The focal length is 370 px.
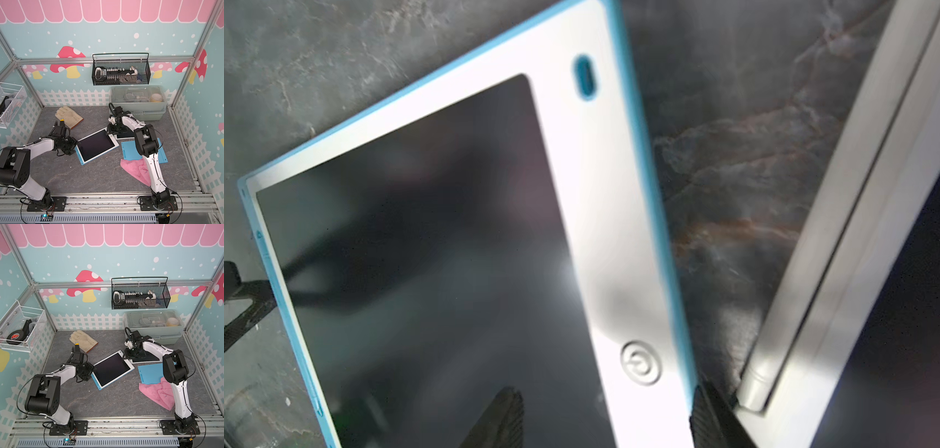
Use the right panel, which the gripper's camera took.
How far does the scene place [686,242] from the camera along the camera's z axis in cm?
11.2

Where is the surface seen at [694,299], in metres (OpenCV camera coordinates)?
(0.036, 0.022, 0.116)

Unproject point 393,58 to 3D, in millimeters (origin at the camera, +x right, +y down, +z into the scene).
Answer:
(-78, -65, 158)

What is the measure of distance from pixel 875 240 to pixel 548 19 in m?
0.10

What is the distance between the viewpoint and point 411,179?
0.15m

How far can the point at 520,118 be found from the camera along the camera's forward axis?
10.9cm

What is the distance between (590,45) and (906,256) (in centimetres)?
9.1

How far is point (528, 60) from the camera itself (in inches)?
4.08

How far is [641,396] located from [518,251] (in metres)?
0.06

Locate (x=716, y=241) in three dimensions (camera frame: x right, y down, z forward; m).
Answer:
(0.040, 0.005, 0.108)

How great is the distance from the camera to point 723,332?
114 millimetres

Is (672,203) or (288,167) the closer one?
(672,203)

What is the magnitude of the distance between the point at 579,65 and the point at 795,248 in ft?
0.24

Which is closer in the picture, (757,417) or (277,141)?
(757,417)

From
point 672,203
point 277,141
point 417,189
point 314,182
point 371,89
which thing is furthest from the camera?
point 277,141

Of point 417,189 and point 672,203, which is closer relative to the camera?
point 672,203

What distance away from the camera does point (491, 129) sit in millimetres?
116

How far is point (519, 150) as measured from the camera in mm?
112

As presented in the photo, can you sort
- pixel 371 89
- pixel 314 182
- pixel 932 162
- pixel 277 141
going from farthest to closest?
pixel 277 141
pixel 314 182
pixel 371 89
pixel 932 162

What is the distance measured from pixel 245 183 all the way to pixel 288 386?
146 millimetres

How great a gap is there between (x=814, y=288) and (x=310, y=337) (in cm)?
27.4

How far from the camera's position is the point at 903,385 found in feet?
0.30

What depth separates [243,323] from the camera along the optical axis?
0.26 meters
